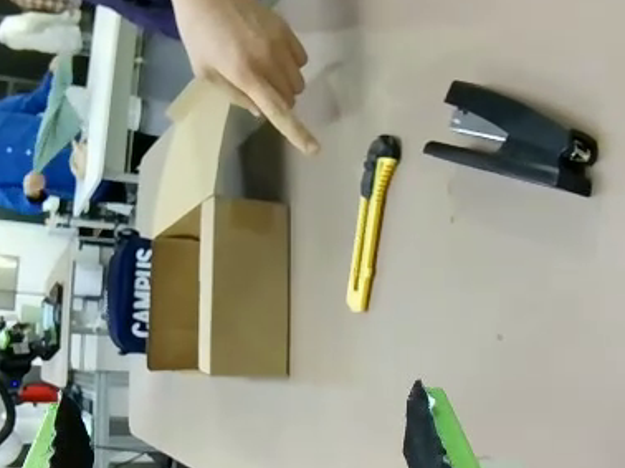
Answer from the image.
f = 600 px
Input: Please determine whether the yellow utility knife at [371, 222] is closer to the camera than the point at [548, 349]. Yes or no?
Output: no
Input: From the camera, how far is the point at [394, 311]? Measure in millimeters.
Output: Measured from the camera, the point at [394, 311] is 464 millimeters away.
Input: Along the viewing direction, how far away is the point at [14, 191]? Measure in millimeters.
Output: From the lens, the point at [14, 191] is about 2468 millimeters away.
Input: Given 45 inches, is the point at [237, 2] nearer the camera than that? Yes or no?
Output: yes
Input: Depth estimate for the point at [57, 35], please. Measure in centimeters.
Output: In this image, the depth of the point at [57, 35] is roughly 546.4 centimeters.
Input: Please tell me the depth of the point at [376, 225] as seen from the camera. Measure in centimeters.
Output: Along the camera's viewing axis, the point at [376, 225] is 48.8 centimeters out.
